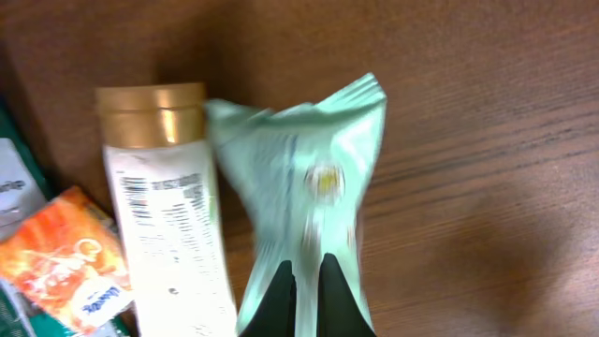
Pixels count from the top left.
Q1. Give me the depth of the spot at pixel 84,170. (Unit: cm)
A1. 18.7 cm

Q2. Please estimate how far the spot at pixel 380,315 lies from the spot at pixel 512,142. (Unit: cm)
A2. 13.5 cm

Q3. checking depth order, the spot at pixel 380,315 or the spot at pixel 555,118 nearer the camera?
A3. the spot at pixel 555,118

Q4. In this picture, how far from the camera is the spot at pixel 25,99 in cm?
A4. 17.6 cm

